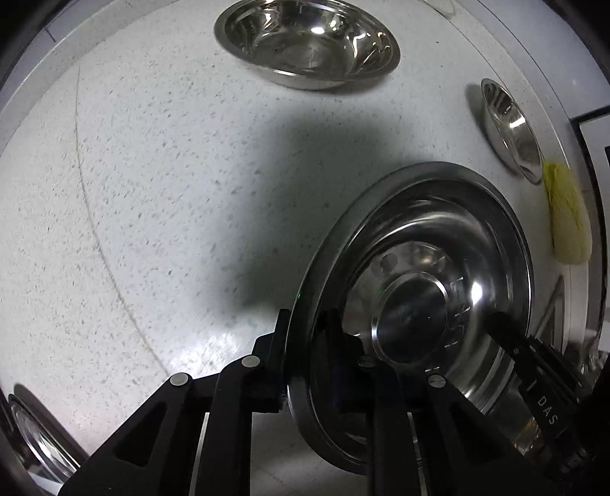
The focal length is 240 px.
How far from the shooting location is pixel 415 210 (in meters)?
0.143

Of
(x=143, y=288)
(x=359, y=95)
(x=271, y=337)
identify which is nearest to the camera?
(x=271, y=337)

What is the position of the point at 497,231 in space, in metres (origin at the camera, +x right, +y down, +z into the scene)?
(0.157, -0.021, 0.146)

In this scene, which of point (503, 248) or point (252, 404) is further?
point (503, 248)

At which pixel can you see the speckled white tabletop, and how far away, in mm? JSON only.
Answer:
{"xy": [160, 191], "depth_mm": 144}

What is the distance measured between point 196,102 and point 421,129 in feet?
0.696

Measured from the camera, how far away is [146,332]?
0.440 feet

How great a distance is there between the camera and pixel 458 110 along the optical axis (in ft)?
0.704

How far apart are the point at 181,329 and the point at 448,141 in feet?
1.001

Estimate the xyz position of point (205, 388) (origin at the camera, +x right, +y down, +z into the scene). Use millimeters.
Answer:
(-35, 47, 69)

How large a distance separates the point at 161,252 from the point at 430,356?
222 mm

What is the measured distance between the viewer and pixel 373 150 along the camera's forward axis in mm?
180

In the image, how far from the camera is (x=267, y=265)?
16.0 cm

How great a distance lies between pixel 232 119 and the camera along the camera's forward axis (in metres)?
0.154

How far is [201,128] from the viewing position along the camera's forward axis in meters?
0.150

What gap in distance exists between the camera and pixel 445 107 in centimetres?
20.7

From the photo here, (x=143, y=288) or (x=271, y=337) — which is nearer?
(x=271, y=337)

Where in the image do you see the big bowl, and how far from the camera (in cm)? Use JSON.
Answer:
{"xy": [439, 237], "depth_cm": 15.8}

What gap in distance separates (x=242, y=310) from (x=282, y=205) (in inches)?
3.08
